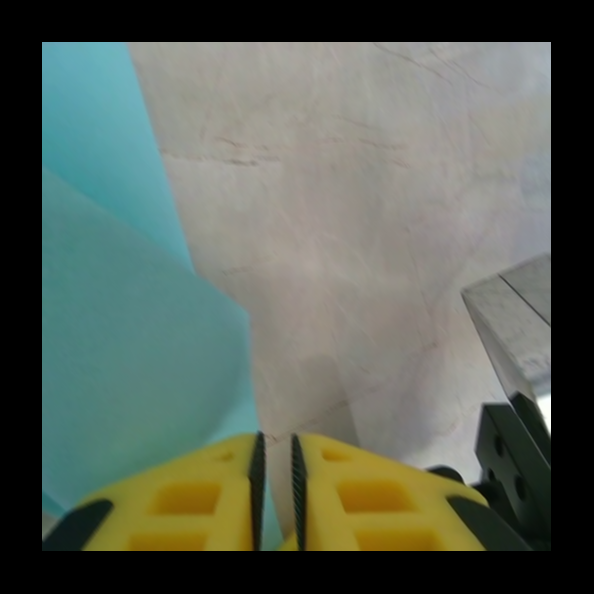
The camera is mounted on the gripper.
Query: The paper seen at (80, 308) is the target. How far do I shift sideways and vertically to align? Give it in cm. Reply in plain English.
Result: About 3.8 cm to the left and 3.5 cm up.
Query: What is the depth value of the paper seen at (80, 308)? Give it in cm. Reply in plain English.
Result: I'd say 8.0 cm.
